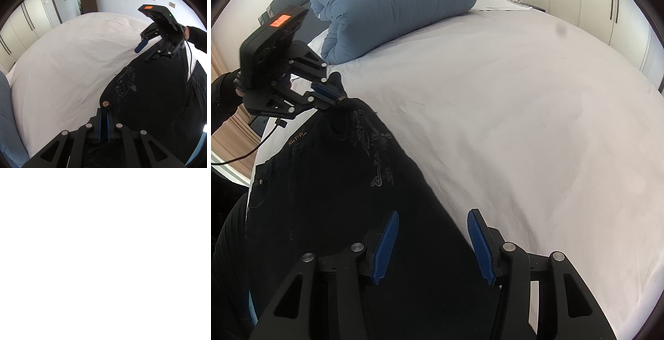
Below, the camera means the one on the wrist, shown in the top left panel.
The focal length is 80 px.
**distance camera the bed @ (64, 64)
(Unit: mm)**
300

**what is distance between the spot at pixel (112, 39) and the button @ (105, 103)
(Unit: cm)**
34.1

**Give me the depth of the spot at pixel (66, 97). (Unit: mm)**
236

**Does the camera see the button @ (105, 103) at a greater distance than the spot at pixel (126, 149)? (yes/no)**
yes

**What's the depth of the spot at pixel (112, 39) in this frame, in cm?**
33.3

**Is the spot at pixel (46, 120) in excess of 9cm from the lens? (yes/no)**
yes

